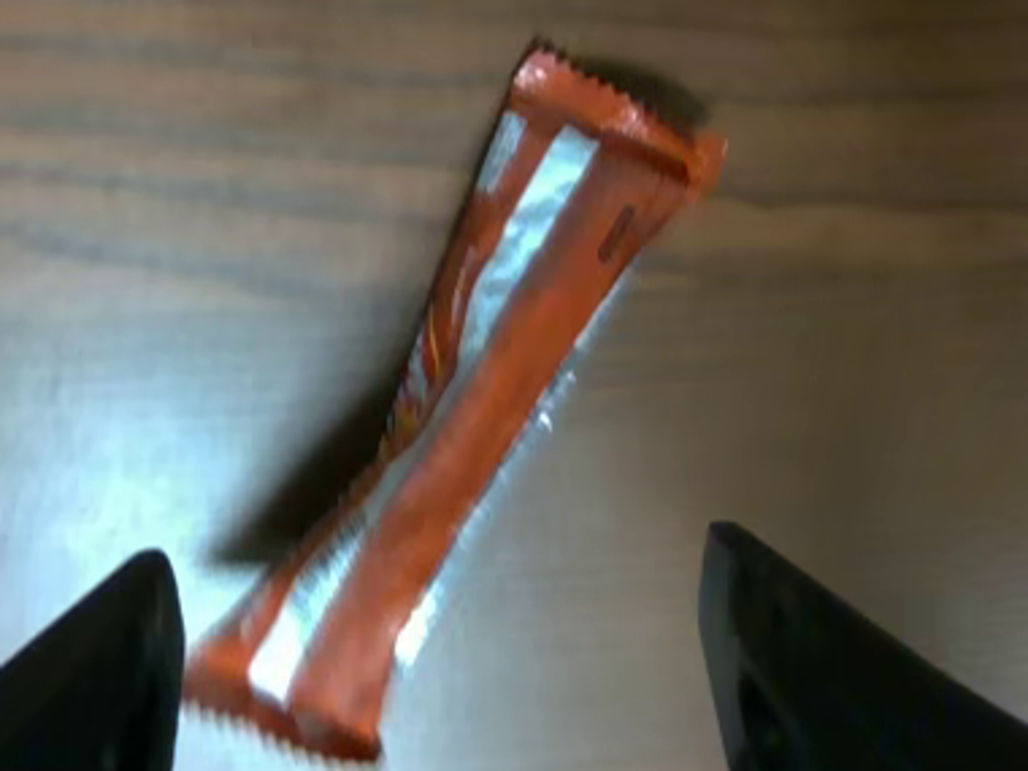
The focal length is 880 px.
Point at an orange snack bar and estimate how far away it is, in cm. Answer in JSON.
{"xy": [596, 166], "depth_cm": 20.5}
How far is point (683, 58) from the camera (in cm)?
21.4
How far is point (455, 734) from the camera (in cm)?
25.6
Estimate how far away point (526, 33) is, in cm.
20.7
